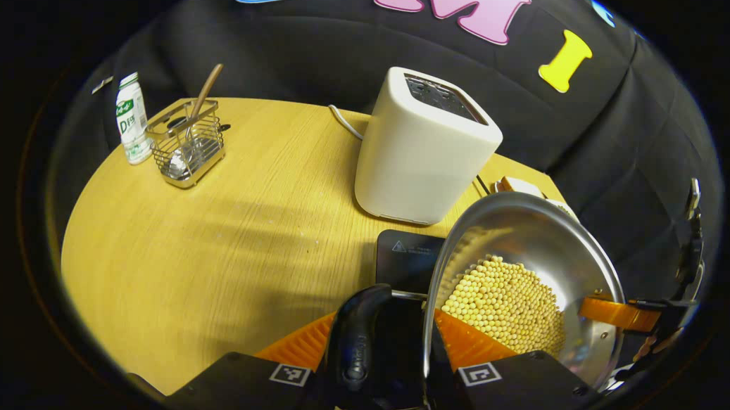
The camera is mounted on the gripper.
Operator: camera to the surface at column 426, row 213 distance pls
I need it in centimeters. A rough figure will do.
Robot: Looks like 26 centimeters.
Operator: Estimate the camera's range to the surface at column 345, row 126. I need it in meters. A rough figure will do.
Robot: It's about 0.43 meters away.
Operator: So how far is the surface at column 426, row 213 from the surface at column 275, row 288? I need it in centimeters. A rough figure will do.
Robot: Just about 19 centimeters.
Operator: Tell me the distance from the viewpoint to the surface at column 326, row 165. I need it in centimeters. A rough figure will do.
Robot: 33 centimeters from the camera.
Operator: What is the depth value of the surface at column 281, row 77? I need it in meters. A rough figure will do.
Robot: I'd estimate 0.45 meters.
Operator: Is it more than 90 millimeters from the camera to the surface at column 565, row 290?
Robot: Yes.
